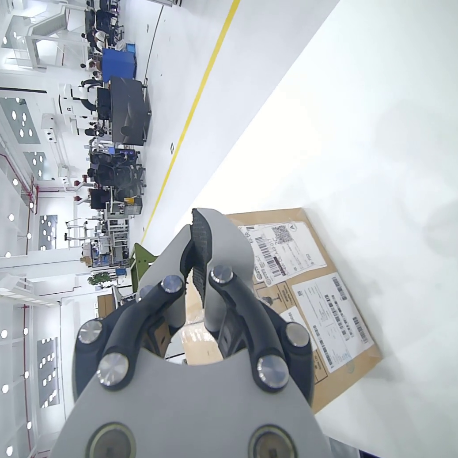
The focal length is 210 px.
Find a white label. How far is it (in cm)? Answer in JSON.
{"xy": [338, 329], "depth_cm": 25.6}
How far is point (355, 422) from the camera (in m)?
0.282
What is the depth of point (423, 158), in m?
0.200
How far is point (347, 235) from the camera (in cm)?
28.6
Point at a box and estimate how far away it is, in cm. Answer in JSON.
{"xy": [297, 279], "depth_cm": 28.1}
